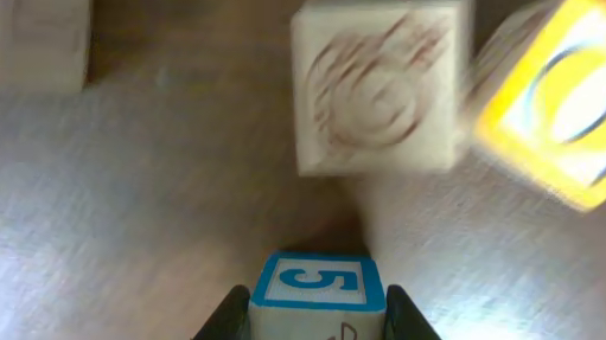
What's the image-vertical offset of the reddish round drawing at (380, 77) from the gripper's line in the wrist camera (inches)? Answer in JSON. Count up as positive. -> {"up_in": 2.2}
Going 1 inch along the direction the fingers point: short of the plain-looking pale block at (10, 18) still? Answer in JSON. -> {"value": false}
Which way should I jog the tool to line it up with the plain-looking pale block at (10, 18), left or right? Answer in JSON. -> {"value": "left"}
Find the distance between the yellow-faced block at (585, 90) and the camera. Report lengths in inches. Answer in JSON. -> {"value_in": 2.7}
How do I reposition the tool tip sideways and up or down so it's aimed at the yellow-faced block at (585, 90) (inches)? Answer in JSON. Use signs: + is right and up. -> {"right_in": 1.9, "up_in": 2.2}
